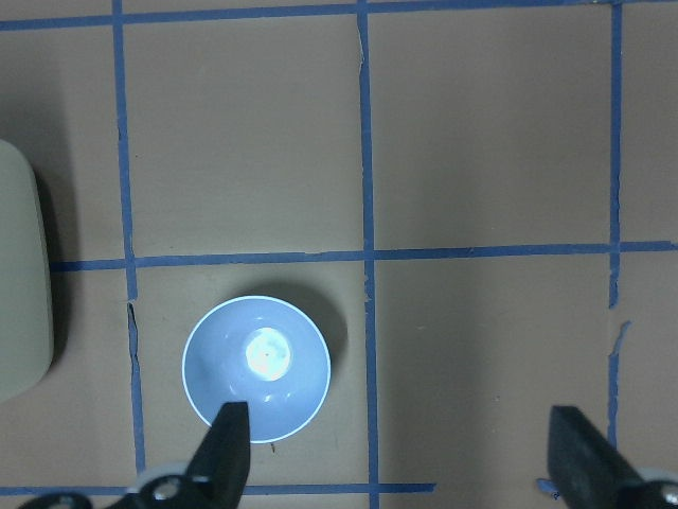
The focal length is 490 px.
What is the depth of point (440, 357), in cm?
49.4
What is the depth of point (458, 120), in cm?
47.6
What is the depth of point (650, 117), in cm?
47.0
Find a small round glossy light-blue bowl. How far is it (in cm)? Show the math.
Position in the image: (255, 350)
Edge pixels: (187, 339), (325, 394)
Size in the image = √((325 − 187)² + (394 − 339)²) = 149 px
Physical size ≈ 13.7 cm
Depth = focal length × physical size ÷ size in the image = 490 × 13.7 ÷ 149 = 45.1 cm
